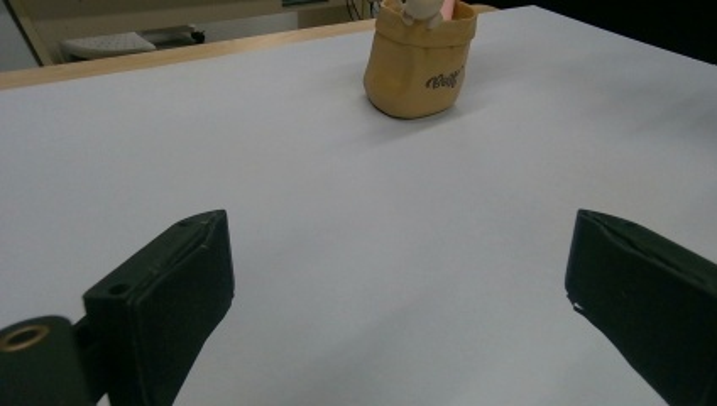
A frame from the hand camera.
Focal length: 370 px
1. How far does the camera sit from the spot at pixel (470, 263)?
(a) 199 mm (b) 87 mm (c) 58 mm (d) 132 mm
a
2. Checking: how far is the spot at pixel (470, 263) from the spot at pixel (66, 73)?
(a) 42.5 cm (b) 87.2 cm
a
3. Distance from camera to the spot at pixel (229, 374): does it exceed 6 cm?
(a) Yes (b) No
a
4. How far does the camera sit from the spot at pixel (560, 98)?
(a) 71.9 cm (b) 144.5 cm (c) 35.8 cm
c
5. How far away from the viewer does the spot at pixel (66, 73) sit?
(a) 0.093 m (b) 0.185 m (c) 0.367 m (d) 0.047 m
c
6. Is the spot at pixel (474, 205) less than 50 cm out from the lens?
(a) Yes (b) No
a
